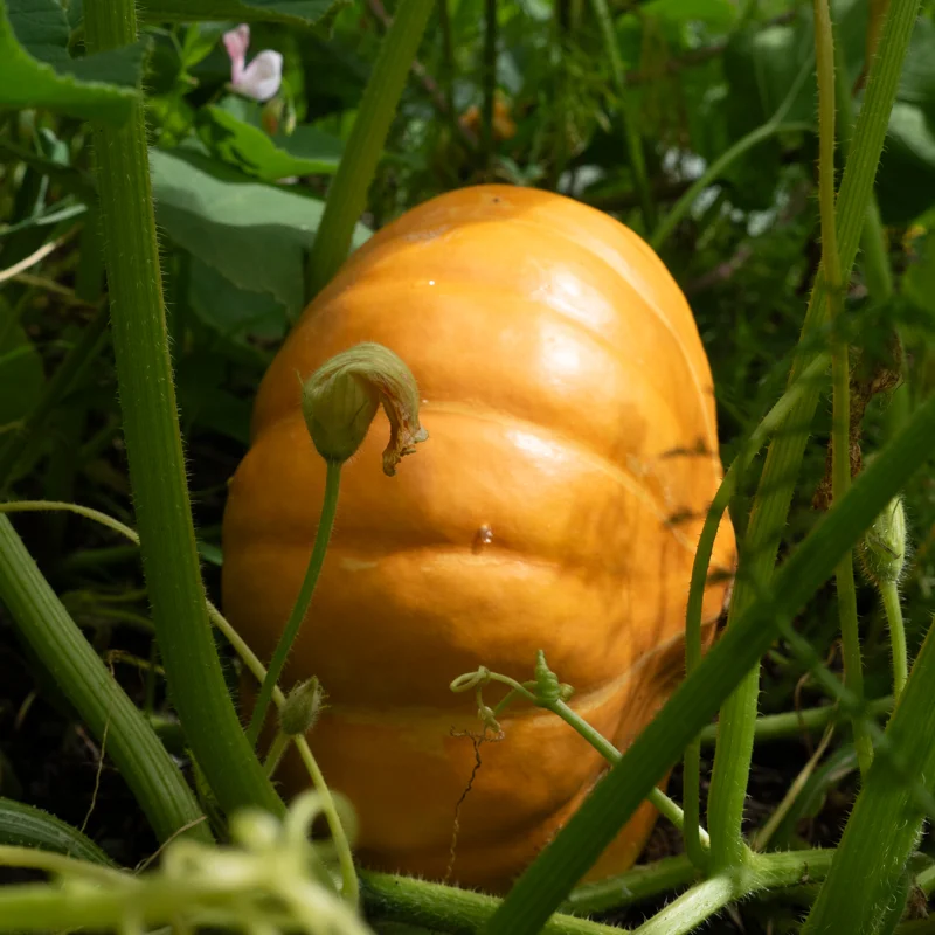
**Question:** Quick check: width of the orange pumpkin, in inches?
**Answer:** 8.4 inches.

**Question:** Which is at a greater distance from the camera, the small green bud located at (x=360, y=402) or the orange pumpkin?
**Answer:** The orange pumpkin.

**Question:** 1 inch wide hole, the small green bud located at (x=360, y=402) pass or not
Reply YES or NO.
**Answer:** NO.

**Question:** Let me know the depth of the green leaf located at (x=239, y=223). (Unit: inches)
**Answer:** 33.6 inches.

